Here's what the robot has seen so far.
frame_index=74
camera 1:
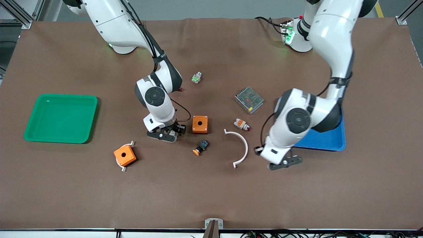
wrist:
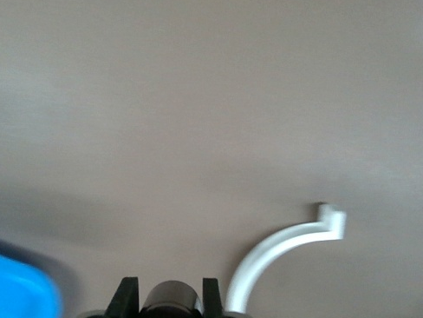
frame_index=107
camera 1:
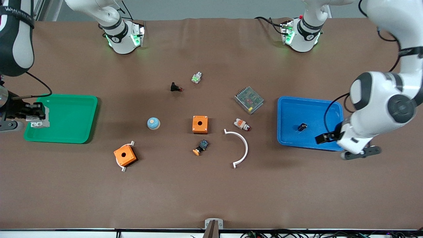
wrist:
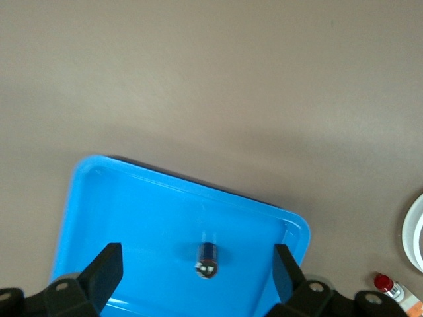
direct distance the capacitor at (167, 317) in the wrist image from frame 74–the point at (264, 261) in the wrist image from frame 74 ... 0.17 m
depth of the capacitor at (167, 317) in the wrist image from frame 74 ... 0.13 m
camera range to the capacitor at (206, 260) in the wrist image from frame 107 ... 0.34 m
